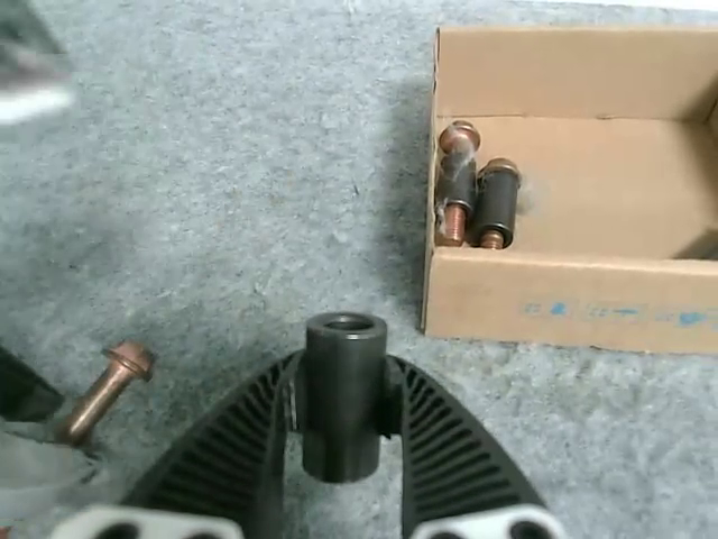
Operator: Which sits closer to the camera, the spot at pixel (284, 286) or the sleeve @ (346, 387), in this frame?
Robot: sleeve @ (346, 387)
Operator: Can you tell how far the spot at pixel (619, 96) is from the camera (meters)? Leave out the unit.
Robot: 0.279
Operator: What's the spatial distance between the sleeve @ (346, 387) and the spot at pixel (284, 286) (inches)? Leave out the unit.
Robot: 4.7
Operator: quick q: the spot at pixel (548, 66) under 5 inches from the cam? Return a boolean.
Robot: false
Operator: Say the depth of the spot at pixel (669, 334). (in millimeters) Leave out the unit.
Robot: 191
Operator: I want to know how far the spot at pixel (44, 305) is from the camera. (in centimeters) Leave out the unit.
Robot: 22.7
